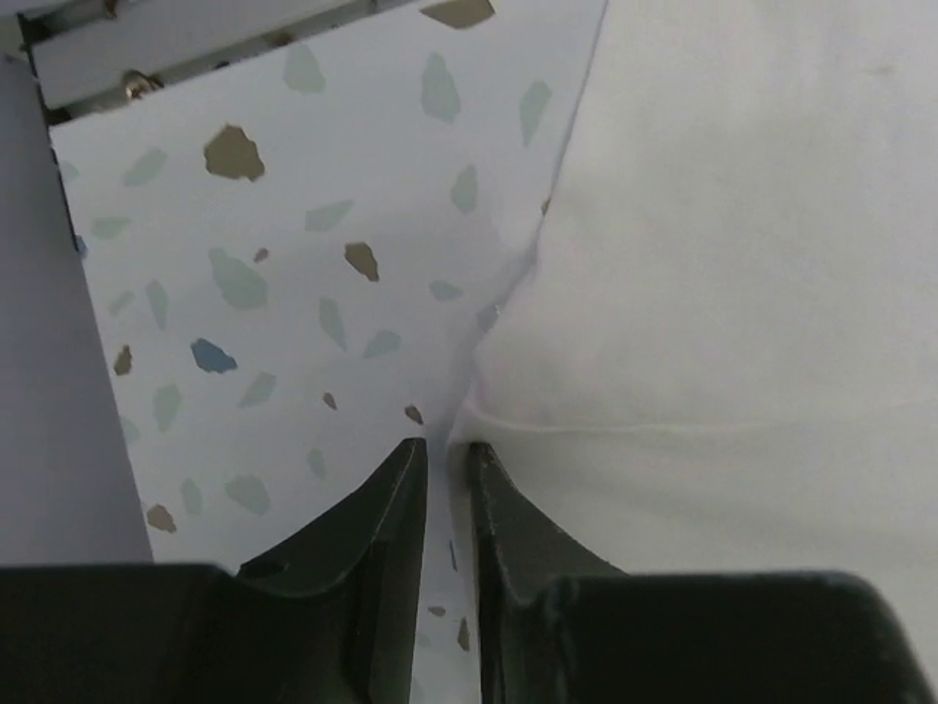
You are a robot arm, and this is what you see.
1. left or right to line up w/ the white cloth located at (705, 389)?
Confirmed: right.
